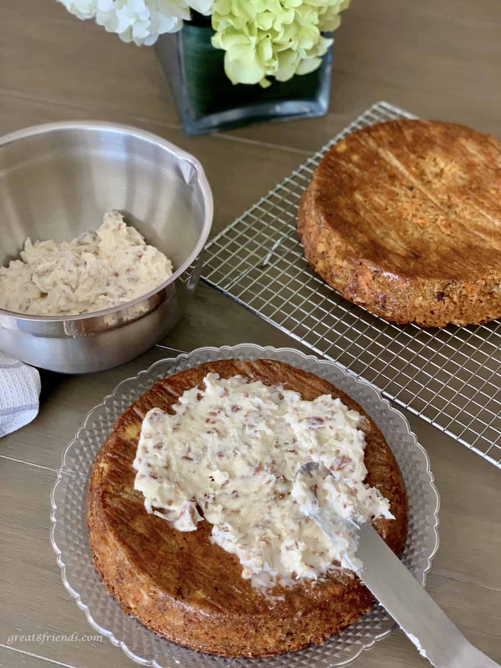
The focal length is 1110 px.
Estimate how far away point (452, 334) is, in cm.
90.4
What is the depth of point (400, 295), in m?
0.880
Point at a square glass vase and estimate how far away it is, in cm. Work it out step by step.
Position in the image: (226, 97)
Endpoints: (162, 67), (327, 109)
Size in the image = sqrt((327 - 162)^2 + (109 - 67)^2) = 170 px
Real size ≈ 16.5 cm
Depth = focal length * real size / size in the image = 1110 * 16.5 / 170 = 107.7 cm
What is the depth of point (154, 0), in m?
0.881
